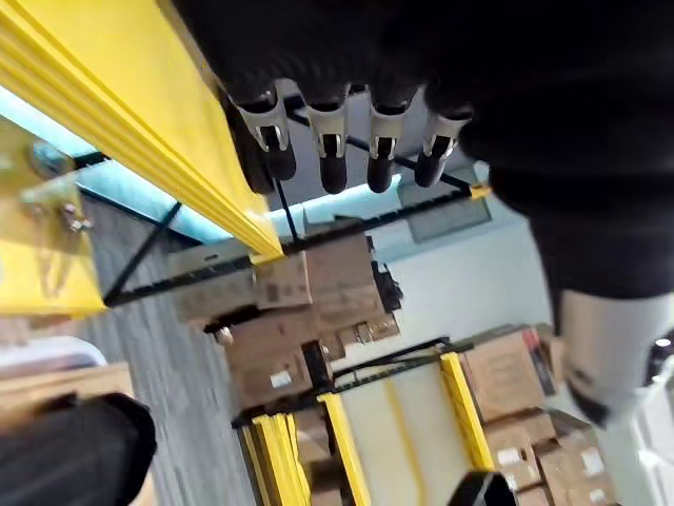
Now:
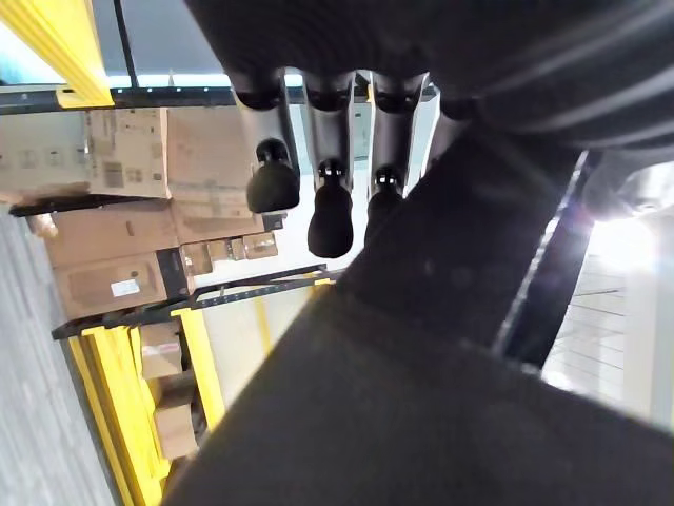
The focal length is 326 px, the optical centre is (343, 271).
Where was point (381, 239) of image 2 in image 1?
moved
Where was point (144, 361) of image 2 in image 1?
[299, 445]
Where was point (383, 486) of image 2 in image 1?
out of view
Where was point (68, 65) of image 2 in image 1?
[266, 250]
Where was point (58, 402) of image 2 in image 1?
[238, 486]
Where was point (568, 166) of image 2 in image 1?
moved
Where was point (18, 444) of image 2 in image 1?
out of view
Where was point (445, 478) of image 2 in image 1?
out of view
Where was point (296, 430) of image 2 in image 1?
out of view
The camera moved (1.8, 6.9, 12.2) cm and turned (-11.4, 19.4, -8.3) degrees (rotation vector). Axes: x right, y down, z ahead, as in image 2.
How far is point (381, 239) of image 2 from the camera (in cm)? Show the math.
Match in image 1: it moved, so can't triangulate
Estimated depth ≈ 7.2 cm
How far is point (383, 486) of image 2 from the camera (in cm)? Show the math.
Match in image 1: out of view, so can't triangulate
Estimated depth ≈ 4.5 cm
